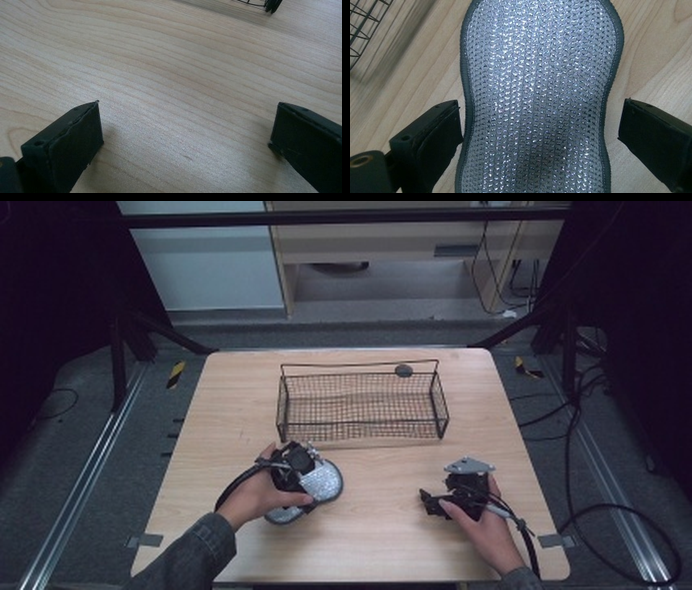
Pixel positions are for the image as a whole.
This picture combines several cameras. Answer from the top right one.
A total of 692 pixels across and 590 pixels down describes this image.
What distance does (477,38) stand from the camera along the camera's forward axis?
0.250ft

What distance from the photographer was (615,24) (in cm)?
7.7

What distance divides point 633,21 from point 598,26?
0.061 m

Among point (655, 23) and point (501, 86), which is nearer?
point (501, 86)

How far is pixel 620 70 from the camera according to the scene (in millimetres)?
119

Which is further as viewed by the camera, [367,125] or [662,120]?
[367,125]

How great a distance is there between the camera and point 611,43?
0.078m

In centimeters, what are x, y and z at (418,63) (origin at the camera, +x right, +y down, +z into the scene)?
(-7.2, -2.4, 12.3)

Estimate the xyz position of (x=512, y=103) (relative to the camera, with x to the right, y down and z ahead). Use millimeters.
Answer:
(-4, 3, 78)

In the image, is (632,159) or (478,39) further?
(632,159)

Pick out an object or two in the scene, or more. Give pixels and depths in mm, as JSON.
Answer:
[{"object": "basket", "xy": [363, 24], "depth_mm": 122}]

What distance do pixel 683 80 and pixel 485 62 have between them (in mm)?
131

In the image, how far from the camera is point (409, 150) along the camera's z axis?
5.7 cm

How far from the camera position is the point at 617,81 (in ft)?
0.391

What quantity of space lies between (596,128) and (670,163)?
0.028 metres

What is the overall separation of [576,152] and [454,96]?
88 millimetres

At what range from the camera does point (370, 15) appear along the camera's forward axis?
0.396ft

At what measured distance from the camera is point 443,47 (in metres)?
0.122
